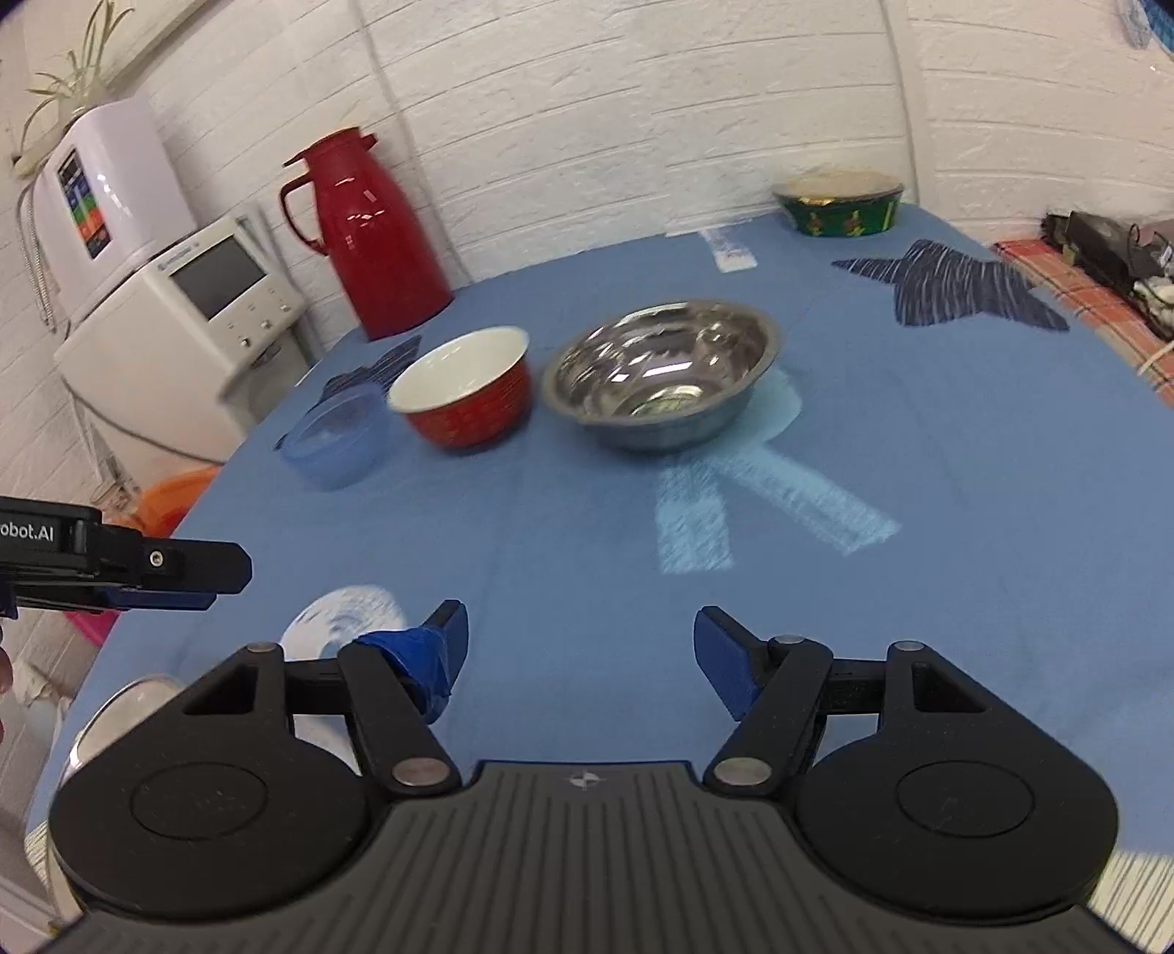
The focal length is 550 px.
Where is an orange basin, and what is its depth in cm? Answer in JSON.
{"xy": [169, 500], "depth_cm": 77.3}
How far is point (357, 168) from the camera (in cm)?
58.5
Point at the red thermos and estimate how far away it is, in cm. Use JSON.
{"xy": [367, 228], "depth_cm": 62.0}
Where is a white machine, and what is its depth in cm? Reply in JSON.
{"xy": [199, 309], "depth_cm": 59.3}
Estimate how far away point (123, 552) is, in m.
0.12
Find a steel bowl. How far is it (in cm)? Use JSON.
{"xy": [661, 375], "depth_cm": 35.8}
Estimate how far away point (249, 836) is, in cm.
3.9
